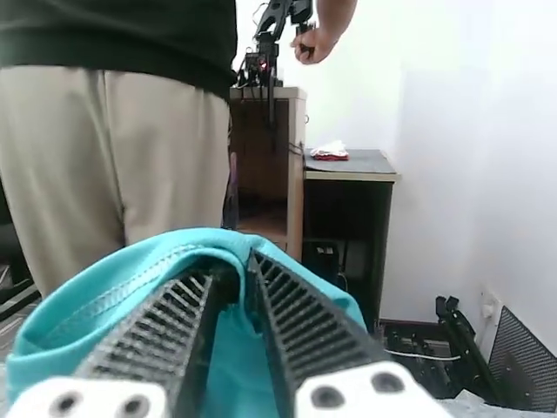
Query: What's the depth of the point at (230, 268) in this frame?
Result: 5.1 inches
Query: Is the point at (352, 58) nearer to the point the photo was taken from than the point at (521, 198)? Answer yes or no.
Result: No
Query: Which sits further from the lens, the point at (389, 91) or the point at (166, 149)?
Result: The point at (389, 91)
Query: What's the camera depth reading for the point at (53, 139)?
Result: 18.5 inches
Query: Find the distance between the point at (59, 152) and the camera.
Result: 18.8 inches
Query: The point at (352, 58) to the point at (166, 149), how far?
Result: 25.7 inches
